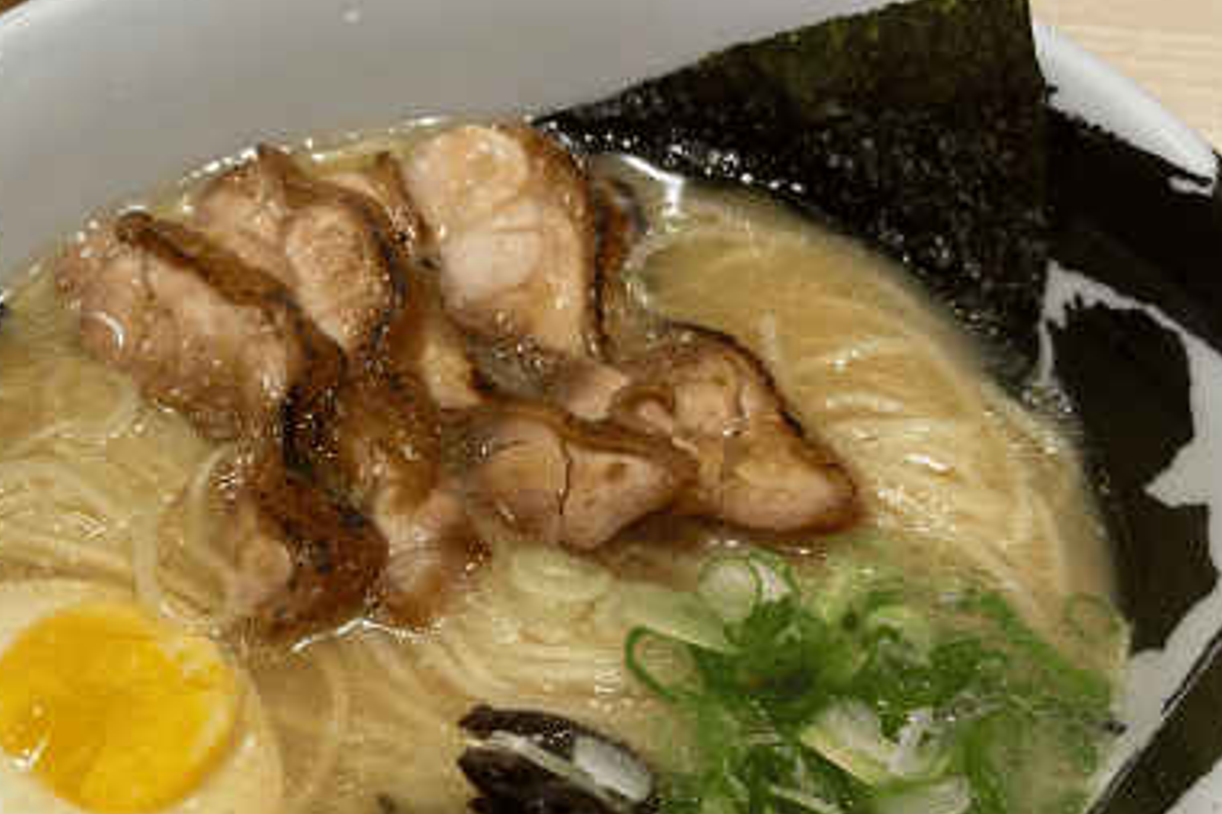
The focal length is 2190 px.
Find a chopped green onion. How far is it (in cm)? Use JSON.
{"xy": [869, 735], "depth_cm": 25.3}
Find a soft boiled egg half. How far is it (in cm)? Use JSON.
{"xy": [78, 770], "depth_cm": 25.9}
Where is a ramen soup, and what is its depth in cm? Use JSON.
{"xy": [451, 551], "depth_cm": 28.1}
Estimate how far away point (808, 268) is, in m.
0.314
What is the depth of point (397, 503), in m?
0.278
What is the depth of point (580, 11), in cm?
30.2
